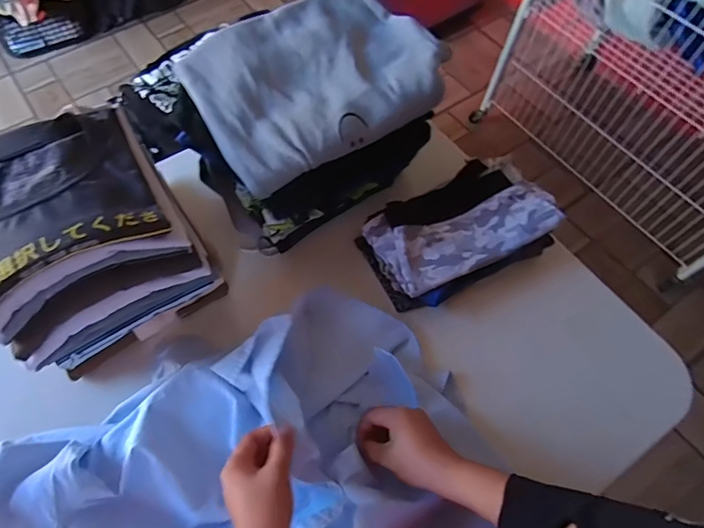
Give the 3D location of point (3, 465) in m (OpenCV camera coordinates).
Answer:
(-0.363, 0.211, 0.432)

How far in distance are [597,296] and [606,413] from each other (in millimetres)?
164

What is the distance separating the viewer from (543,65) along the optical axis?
5.038 ft

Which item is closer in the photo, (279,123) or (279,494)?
(279,494)

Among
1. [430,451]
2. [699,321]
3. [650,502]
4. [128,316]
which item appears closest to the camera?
[430,451]

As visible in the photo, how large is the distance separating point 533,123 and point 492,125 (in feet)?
0.468

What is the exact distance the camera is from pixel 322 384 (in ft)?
1.926

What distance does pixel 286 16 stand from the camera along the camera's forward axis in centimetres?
61.1

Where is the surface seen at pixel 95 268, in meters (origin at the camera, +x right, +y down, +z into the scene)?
(-0.260, 0.005, 0.440)

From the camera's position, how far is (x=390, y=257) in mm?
607

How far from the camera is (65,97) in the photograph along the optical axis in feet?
5.742

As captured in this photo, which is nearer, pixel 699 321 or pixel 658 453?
pixel 658 453

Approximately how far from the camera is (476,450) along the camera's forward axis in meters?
0.531

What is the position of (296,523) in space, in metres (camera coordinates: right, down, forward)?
(-0.060, 0.277, 0.460)

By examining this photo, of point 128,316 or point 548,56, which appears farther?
point 548,56

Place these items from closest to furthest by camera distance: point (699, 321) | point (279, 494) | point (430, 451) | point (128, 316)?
point (279, 494), point (430, 451), point (128, 316), point (699, 321)

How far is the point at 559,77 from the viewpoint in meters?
1.527

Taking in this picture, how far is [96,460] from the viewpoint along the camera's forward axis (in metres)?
0.469

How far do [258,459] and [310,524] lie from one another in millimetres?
102

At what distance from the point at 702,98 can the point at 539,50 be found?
46.3cm

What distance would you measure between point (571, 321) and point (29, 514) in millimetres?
704

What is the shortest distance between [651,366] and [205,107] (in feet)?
2.156

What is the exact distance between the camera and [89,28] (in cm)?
195.4
